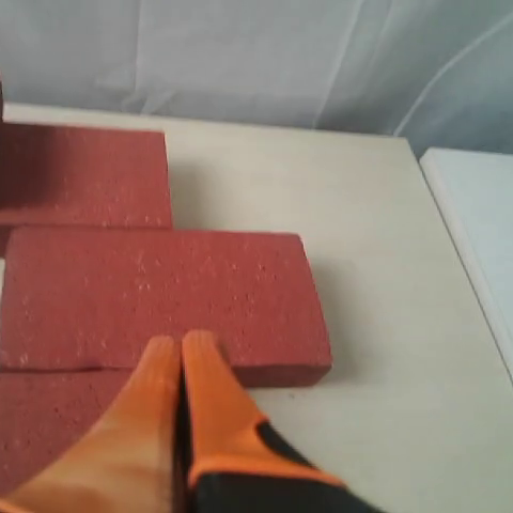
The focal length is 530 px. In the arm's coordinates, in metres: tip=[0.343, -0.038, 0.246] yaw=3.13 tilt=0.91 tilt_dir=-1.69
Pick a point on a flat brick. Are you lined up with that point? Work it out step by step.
Flat brick: at (155, 290)
Going straight down, the gripper lands at: (120, 493)
Error right in the picture: about 0.014 m
Error up in the picture: about 0.130 m
Picture right, in the arm's axes = (cos(yaw), sin(yaw)) = (cos(3.13), sin(3.13)) = (-1.000, 0.012)
Picture up, in the arm's axes = (-sin(yaw), cos(yaw)) = (-0.012, -1.000)
Move = error right * picture right + error up * picture up = 0.014 * (-1.000, 0.012) + 0.130 * (-0.012, -1.000) = (-0.016, -0.130) m
Goal = tip + move = (0.343, -0.038) + (-0.016, -0.130) = (0.327, -0.168) m
Length of the move = sqrt((-0.016)^2 + (-0.130)^2) = 0.131 m
Lined up (within 0.02 m)? 0.131 >= 0.02, so no
